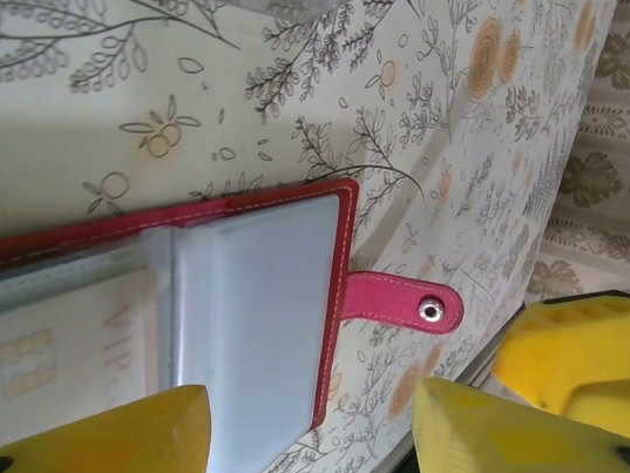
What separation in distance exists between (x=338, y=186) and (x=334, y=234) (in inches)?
0.63

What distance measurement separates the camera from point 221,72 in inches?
4.16

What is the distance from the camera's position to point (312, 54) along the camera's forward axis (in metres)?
0.129

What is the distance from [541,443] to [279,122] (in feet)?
0.314

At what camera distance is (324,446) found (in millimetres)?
222

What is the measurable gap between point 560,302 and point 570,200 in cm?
47.5

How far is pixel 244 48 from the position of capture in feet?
0.359

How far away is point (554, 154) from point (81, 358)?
469 mm

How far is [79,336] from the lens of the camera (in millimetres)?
87

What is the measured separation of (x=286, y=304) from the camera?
0.142 metres

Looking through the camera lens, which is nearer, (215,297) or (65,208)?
(65,208)

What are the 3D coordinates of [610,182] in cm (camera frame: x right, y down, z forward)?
(35.5, -6.5, 55.4)

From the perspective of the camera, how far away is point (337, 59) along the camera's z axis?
13.9 cm

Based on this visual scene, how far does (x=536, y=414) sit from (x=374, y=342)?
0.161 m

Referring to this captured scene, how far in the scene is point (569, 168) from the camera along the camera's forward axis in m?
0.574

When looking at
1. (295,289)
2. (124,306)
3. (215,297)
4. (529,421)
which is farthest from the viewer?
(295,289)

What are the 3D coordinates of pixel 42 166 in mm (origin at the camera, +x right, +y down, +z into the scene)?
(-49, -13, 81)

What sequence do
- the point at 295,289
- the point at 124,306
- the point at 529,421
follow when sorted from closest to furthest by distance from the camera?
the point at 529,421 → the point at 124,306 → the point at 295,289

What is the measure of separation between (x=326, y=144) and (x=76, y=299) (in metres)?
0.090

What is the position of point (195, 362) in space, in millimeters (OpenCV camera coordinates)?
(-31, 32, 116)

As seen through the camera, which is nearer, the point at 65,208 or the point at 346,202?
the point at 65,208

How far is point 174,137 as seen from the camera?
10.1cm

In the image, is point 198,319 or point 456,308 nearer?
point 198,319
